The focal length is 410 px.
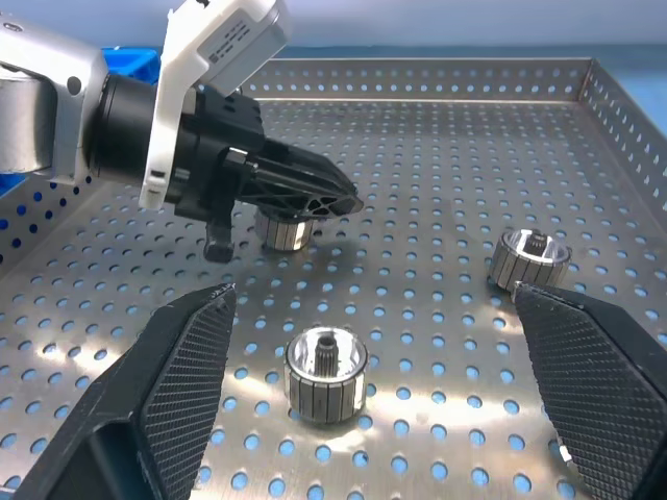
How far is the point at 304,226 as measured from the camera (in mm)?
264

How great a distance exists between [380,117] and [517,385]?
1.007 feet

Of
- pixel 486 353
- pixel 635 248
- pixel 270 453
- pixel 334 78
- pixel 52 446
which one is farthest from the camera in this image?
pixel 334 78

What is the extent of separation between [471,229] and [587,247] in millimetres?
71

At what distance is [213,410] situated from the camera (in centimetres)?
8.7

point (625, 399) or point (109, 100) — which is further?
point (109, 100)

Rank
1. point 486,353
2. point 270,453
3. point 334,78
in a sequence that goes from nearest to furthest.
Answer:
point 270,453
point 486,353
point 334,78

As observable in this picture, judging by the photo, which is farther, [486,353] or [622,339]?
[486,353]

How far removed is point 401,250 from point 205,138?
0.138 m

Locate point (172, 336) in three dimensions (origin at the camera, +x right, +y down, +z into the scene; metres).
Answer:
(-0.027, 0.015, 0.072)

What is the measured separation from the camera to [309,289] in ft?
0.799

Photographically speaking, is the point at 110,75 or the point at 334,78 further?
the point at 334,78

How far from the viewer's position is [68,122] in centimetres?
17.4

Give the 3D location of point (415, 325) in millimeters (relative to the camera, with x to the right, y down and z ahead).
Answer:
(46, 40, 219)

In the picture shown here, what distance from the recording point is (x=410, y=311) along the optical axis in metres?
0.229

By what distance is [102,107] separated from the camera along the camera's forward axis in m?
0.182

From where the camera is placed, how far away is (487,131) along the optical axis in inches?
15.34

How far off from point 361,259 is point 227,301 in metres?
0.171

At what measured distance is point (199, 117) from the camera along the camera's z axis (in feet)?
0.618

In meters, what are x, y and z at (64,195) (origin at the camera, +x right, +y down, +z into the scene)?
(-0.194, -0.040, 0.301)

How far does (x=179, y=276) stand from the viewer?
0.259 meters

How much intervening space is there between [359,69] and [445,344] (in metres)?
0.328

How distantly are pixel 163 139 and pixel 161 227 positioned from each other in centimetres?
12.6
